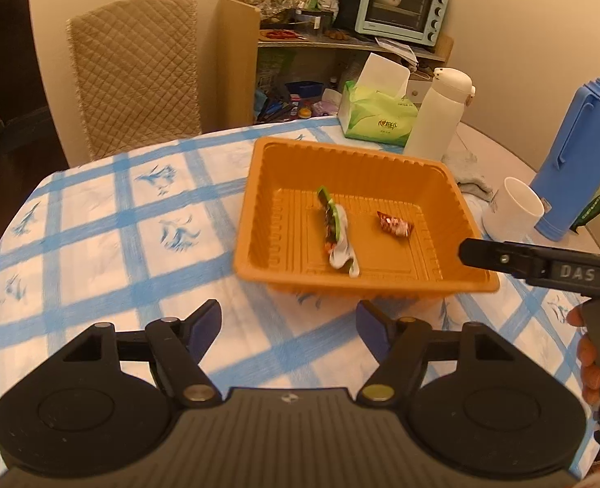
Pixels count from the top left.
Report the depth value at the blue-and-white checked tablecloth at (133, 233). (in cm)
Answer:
Around 32.8 cm.
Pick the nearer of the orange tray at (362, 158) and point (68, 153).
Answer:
The orange tray at (362, 158), it seems.
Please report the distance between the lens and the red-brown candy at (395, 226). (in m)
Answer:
Looks like 0.376 m.
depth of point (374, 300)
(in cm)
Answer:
Maybe 32.2 cm.
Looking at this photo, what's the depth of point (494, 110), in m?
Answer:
Depth: 0.971 m.
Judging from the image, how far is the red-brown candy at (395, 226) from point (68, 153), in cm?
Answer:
The distance is about 135.5 cm.
